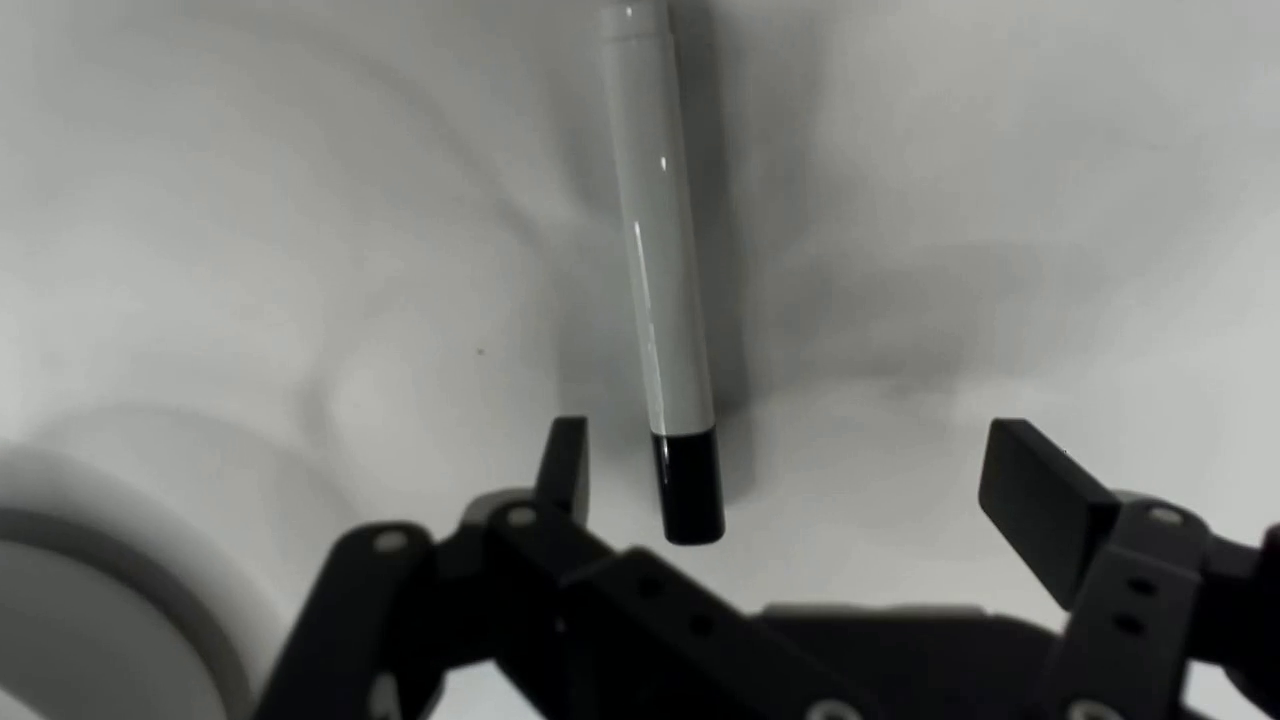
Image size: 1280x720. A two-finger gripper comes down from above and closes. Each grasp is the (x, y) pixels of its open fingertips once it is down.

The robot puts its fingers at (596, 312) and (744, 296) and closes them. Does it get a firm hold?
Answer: Yes

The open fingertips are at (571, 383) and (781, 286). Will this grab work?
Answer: Yes

